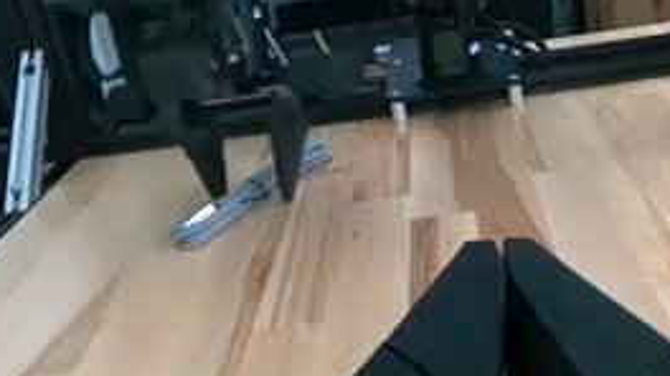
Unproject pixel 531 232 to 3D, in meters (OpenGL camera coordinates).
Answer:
(0.122, -0.027, -0.498)

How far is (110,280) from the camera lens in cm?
54.8

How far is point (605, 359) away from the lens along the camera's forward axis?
0.07 meters

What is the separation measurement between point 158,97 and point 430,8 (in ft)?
0.89

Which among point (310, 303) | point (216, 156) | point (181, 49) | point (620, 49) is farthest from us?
point (620, 49)

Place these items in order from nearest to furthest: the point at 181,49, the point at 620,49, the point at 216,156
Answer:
the point at 181,49 < the point at 216,156 < the point at 620,49

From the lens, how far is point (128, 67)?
566 mm

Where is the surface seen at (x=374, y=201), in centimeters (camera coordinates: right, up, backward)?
(2.9, -0.9, -57.9)

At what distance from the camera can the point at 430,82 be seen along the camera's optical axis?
0.73 meters

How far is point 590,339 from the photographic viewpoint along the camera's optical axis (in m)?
0.07

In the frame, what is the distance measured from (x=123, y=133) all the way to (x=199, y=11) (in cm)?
27.3

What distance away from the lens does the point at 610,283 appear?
0.43 m

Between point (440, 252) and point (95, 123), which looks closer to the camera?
point (440, 252)

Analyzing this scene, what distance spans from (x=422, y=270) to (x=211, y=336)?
12.3 centimetres

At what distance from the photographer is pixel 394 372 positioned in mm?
70

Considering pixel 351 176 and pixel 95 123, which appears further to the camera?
pixel 95 123

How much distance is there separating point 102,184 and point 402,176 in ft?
0.86

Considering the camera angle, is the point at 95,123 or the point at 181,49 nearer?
the point at 181,49

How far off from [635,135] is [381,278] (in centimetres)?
24.1

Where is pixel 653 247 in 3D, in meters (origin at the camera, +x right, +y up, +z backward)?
(0.181, -0.034, -0.452)

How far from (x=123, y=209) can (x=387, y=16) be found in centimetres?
52.7

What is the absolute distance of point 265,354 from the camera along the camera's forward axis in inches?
17.28

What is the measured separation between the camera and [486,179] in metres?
0.58
